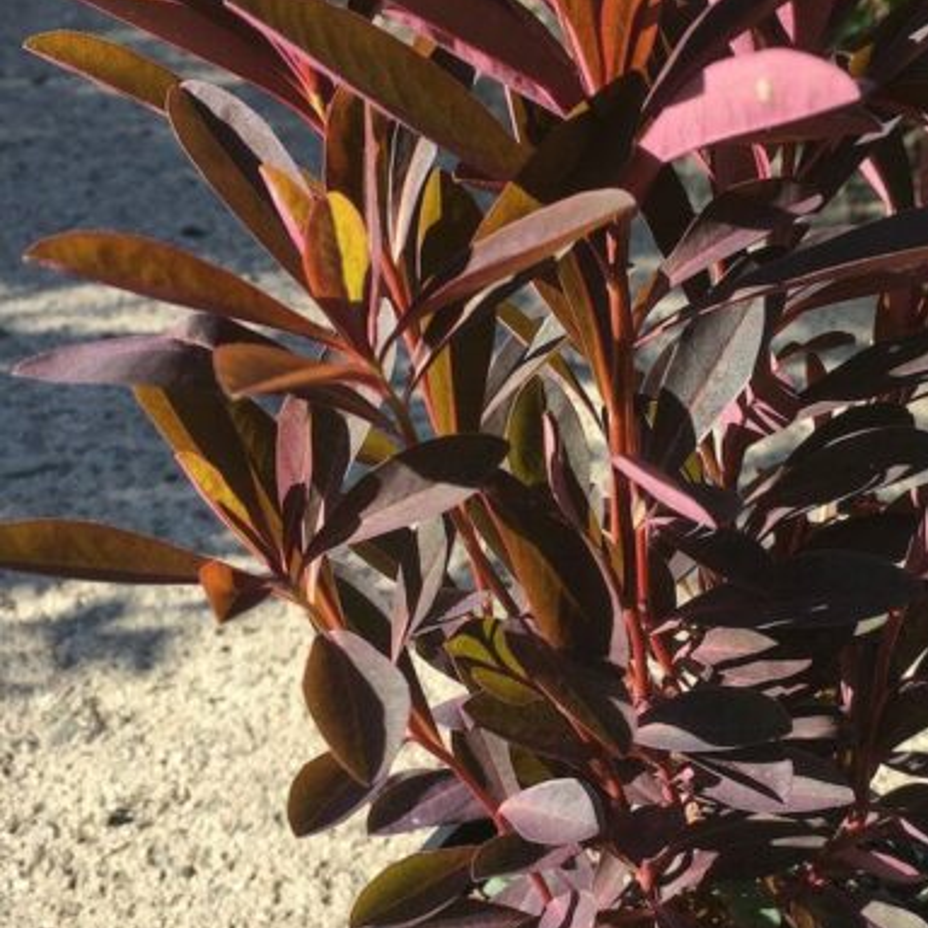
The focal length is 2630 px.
Operator: How far does the camera sit from the green leaf at (167, 276) (cm)? Roughly is fine.
Robot: 53 centimetres.
Operator: Point (581, 85) or point (883, 714): which one is nearer the camera?
Robot: Point (581, 85).
Operator: Say the depth of the purple leaf at (757, 105). Measure in cm. Roughly is fine.
Robot: 49 centimetres.
Operator: please estimate depth for point (460, 383)
Measure in cm. Roughly is fine.
Robot: 61 centimetres.
Operator: Distance, point (581, 85) to the green leaf at (167, 276) (cm)? Roughly is fine.
Robot: 9 centimetres.
Operator: how far is point (883, 714) from the purple leaf at (757, 105) in real life
Measure in cm. Roughly is fine.
Robot: 25 centimetres.
Operator: Point (549, 926) — depth (cm)? Roughly is fine.
Robot: 69 centimetres.
